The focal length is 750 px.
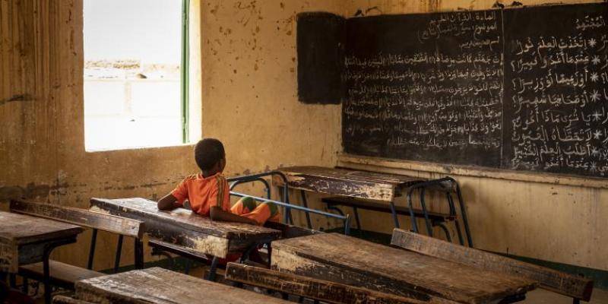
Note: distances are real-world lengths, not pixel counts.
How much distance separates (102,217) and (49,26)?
1549mm

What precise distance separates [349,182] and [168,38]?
1.78 m

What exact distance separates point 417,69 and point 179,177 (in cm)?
220

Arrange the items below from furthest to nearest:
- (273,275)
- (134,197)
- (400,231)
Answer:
(134,197), (400,231), (273,275)

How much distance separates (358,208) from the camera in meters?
6.89

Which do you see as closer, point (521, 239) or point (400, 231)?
point (400, 231)

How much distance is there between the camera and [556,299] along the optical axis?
17.3 ft

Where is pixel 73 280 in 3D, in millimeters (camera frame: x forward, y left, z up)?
(3803, 1164, -646)

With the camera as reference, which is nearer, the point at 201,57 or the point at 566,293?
the point at 566,293

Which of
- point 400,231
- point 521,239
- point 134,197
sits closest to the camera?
point 400,231

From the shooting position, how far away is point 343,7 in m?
6.89

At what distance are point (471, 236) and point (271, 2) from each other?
2.55 m

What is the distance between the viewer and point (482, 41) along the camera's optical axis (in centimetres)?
597

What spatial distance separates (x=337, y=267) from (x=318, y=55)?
12.1 feet

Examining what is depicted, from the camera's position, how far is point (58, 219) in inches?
165

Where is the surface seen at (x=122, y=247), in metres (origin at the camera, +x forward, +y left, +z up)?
(5.32, 1.28, -0.67)

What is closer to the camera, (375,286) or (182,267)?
(375,286)

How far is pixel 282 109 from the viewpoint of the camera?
6.49 metres

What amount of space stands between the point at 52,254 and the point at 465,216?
314cm

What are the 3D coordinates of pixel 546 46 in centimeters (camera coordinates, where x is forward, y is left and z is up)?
(563, -181, 79)

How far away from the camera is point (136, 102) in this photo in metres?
5.62

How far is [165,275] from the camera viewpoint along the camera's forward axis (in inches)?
109

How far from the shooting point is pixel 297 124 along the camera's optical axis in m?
6.62
